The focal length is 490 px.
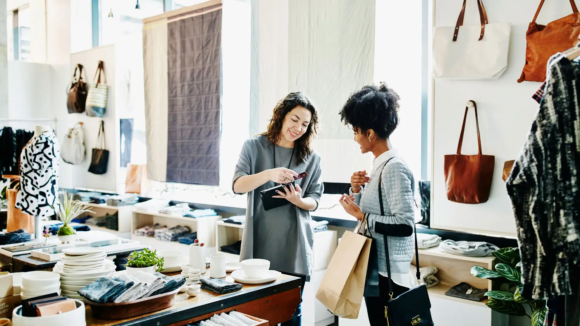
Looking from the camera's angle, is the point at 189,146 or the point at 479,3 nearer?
the point at 479,3

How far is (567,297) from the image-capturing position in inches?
52.7

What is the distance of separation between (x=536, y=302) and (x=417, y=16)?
2.05 meters

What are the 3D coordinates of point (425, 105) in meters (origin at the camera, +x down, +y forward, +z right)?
(-0.41, 3.48, 0.97)

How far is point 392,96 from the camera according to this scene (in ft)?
7.07

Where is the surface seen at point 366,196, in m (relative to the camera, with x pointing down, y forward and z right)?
(0.15, 2.11, 0.33)

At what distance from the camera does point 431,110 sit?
9.80 feet

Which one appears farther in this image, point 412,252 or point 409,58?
point 409,58

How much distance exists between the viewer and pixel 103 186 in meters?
6.20

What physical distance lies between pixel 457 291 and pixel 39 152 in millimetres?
2846

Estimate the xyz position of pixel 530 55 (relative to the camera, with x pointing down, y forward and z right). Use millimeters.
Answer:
(-573, 2590, 1284)

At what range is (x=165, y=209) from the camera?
4.99m

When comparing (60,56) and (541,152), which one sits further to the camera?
(60,56)

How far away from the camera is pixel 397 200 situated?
1.97 metres

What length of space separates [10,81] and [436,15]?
19.3ft

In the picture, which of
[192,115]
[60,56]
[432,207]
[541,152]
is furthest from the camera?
[60,56]

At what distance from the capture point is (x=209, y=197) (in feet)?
17.0

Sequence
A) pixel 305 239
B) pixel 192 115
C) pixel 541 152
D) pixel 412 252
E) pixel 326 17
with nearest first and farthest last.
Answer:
1. pixel 541 152
2. pixel 412 252
3. pixel 305 239
4. pixel 326 17
5. pixel 192 115

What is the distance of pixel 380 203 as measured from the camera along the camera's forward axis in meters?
2.04

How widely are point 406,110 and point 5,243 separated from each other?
306 centimetres

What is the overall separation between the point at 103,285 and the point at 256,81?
9.46 ft

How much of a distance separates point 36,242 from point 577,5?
12.2ft

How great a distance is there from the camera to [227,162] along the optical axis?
4.77 meters
